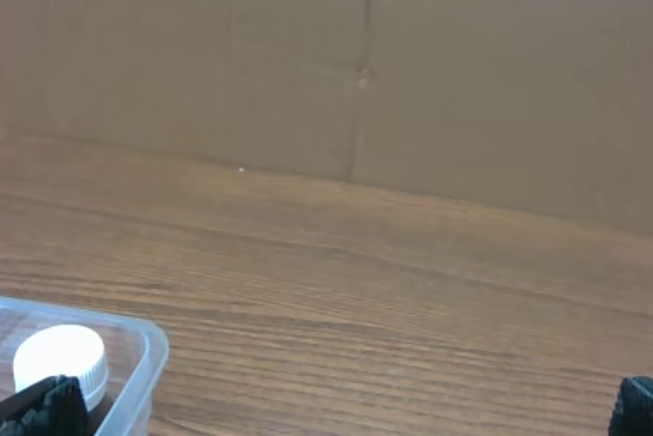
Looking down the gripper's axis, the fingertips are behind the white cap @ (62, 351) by 88 millimeters.
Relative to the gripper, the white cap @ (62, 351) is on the left.
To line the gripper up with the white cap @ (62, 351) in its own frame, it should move 102 millimeters left and 61 millimeters down.
